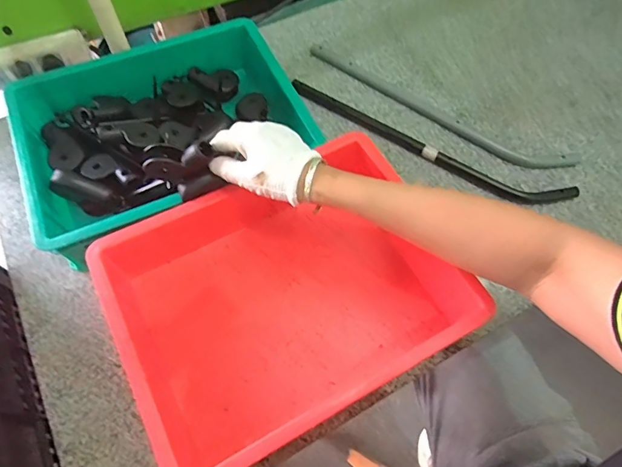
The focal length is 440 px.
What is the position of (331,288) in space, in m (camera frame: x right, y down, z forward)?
(0.024, 0.066, 0.526)

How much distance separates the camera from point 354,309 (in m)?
0.517

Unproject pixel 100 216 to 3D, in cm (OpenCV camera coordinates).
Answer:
(-27.2, -2.2, 56.7)

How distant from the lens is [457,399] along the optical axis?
0.574 metres

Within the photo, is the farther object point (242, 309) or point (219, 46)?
point (219, 46)

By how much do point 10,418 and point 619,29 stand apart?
3.300ft

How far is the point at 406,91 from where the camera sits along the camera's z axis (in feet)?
2.199

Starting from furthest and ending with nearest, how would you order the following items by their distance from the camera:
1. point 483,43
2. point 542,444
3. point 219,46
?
point 483,43 > point 219,46 > point 542,444

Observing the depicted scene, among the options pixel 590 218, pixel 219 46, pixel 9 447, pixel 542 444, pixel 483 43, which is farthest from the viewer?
pixel 483 43

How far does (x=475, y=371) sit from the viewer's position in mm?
582

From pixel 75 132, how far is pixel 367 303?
17.11 inches

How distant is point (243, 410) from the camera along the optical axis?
462mm

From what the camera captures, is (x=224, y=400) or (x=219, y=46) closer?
(x=224, y=400)

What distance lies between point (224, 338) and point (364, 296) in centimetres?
17.0

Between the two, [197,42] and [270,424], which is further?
[197,42]

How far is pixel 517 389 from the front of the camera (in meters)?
0.566

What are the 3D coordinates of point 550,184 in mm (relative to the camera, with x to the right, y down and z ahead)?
(330, -68, 602)

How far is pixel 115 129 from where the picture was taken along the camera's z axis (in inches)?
20.67

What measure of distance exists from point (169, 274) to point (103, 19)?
14.57 inches

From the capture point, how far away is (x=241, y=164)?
1.443ft

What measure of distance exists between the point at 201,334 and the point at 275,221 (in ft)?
0.539

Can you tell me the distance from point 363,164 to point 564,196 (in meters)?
0.281

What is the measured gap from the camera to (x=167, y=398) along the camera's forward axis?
0.459 m
